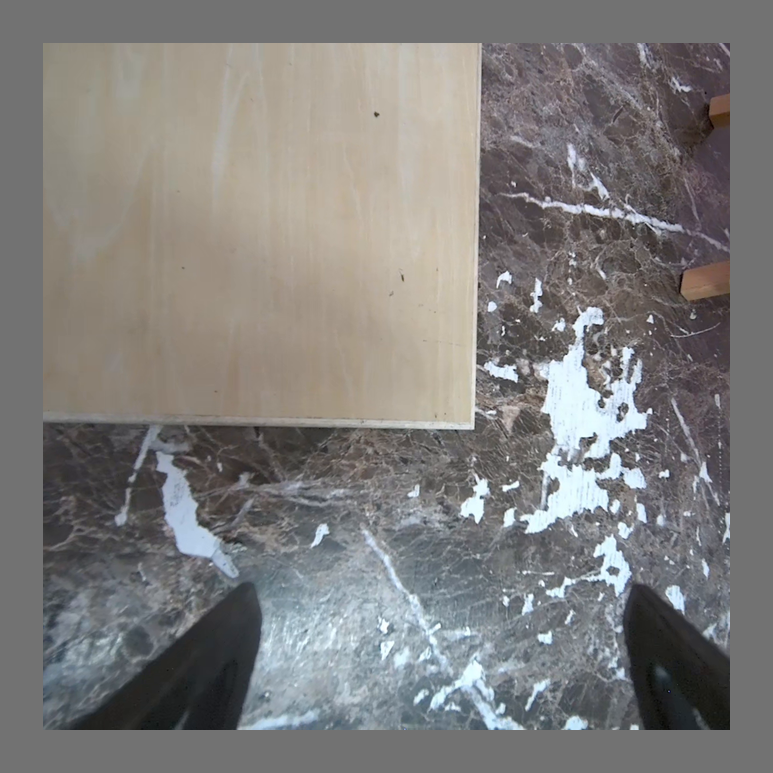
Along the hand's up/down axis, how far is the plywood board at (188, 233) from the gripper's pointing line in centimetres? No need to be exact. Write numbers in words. Up: seven centimetres
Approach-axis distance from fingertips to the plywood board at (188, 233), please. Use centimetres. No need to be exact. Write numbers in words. Ten centimetres
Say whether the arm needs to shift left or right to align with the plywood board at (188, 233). Left
